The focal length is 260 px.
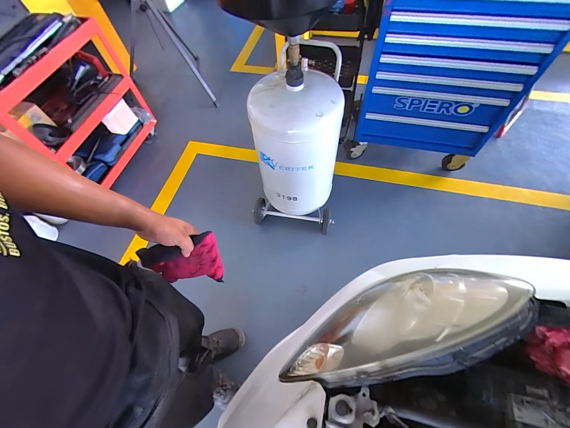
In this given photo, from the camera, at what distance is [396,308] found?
0.599 m

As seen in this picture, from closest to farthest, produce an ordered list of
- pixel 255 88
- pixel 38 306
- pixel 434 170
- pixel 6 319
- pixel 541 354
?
1. pixel 6 319
2. pixel 38 306
3. pixel 541 354
4. pixel 255 88
5. pixel 434 170

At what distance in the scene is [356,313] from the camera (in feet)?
2.054

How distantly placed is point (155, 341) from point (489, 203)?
5.389 feet

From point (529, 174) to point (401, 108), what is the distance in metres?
0.909

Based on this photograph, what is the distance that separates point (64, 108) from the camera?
55.88 inches

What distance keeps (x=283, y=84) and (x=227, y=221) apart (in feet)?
2.843

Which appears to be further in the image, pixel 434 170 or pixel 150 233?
pixel 434 170

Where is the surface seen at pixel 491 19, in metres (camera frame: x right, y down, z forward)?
(0.706, -0.665, 0.896)

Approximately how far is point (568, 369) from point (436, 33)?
1072 mm

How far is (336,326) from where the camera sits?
633 mm

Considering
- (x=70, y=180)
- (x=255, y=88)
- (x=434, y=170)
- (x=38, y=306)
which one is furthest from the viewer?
(x=434, y=170)

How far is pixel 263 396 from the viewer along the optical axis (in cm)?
68.5

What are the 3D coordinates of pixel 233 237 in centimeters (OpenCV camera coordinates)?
(-29.5, 13.8, 151.3)

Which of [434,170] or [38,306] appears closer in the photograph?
[38,306]

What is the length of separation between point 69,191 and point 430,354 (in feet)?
2.132

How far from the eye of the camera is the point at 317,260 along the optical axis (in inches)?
60.07

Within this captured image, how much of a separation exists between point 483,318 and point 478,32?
101.4 centimetres

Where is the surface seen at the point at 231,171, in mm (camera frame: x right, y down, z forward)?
(-354, -280, 1732)

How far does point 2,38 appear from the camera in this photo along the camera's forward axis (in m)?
1.224

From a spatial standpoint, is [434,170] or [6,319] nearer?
[6,319]

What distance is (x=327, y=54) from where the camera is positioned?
1317mm

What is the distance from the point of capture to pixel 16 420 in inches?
7.64
